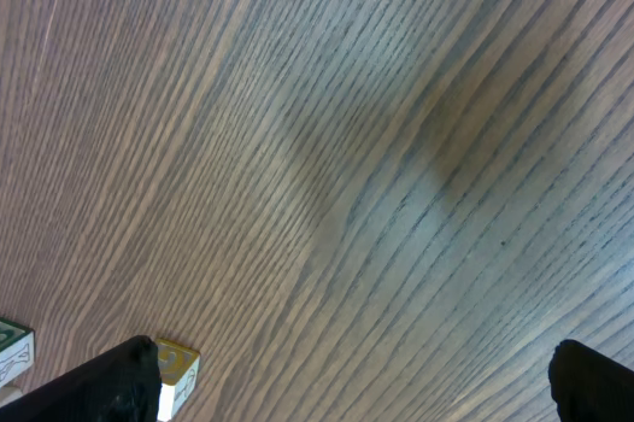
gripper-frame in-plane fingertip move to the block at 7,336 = Left 9.4 inches; down 4.3 inches.
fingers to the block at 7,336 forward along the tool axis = 5.0 inches.
